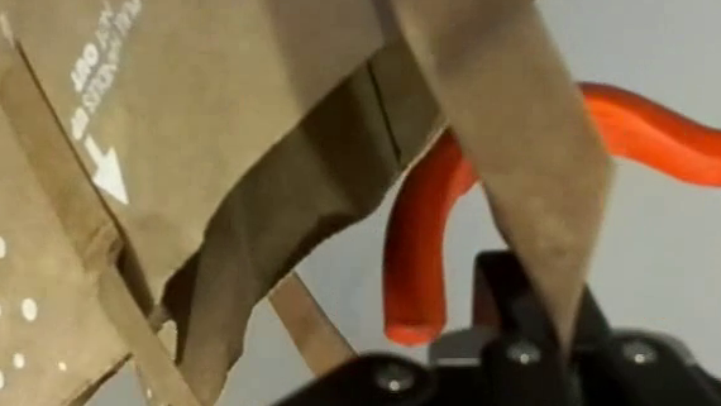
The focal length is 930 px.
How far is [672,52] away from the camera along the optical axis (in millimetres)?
753

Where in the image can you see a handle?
[487, 62]

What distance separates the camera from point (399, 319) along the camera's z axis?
22.0cm

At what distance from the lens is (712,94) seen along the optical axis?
731mm

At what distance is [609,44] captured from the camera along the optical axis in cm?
80.2

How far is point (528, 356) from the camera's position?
0.416ft

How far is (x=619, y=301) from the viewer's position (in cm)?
84.1
